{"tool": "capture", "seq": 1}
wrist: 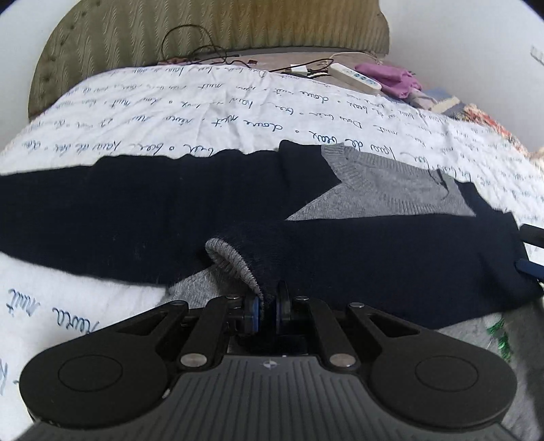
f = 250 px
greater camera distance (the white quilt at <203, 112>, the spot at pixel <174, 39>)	spot at pixel <174, 39>
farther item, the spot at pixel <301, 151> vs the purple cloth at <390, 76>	purple cloth at <390, 76>
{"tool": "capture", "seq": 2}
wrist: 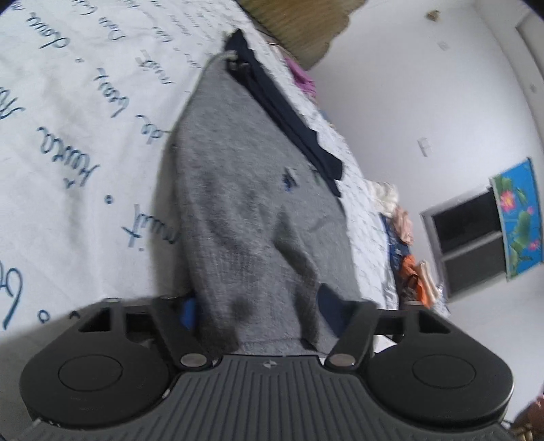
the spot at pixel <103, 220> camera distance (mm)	102
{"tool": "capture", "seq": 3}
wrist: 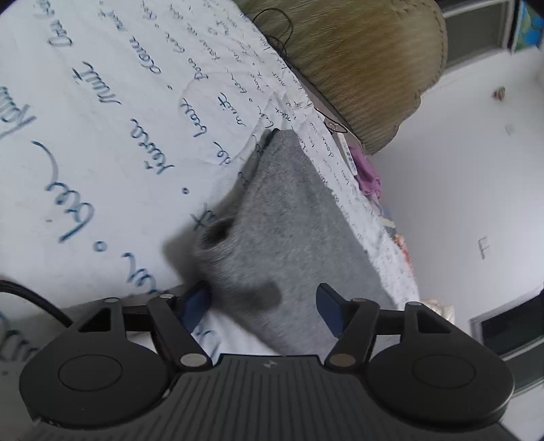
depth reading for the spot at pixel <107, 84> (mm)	120
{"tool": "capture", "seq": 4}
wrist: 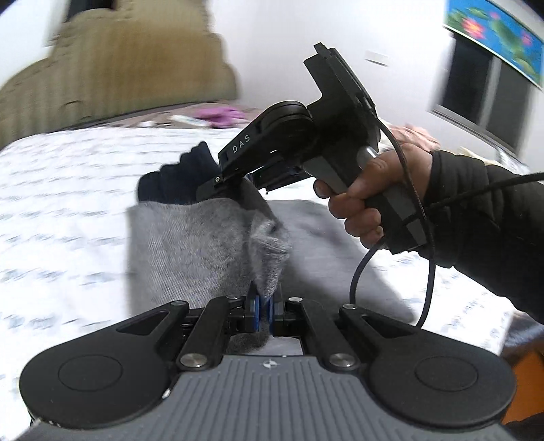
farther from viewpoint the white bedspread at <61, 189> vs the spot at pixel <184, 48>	spot at pixel <184, 48>
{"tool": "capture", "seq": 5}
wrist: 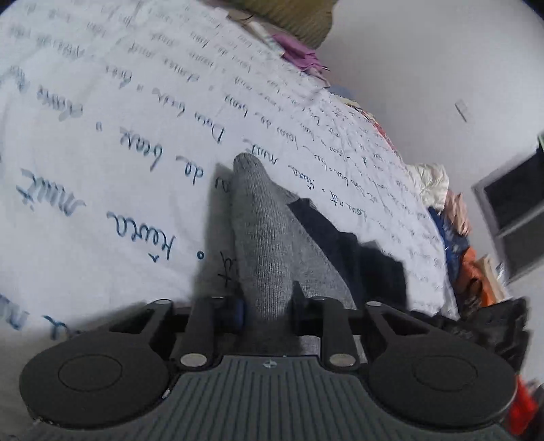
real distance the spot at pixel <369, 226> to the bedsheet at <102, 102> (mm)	368
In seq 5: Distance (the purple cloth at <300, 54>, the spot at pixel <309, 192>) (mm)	791
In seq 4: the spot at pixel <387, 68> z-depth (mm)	1675
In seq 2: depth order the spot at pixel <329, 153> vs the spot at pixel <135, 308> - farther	spot at pixel <329, 153>
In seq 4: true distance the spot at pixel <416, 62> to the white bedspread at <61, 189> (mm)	2445
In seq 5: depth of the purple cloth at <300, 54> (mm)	782
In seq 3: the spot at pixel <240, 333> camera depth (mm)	150
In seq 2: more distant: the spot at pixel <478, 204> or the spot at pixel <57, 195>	spot at pixel <478, 204>
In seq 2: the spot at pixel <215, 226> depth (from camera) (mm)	151
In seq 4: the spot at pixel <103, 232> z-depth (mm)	282
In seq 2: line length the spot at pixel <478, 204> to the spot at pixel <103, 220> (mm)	2836
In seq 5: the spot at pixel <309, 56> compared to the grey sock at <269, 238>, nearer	grey sock at <269, 238>
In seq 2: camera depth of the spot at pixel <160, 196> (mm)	142
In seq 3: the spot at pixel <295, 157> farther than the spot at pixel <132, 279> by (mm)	186
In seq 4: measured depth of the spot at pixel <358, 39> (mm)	1624
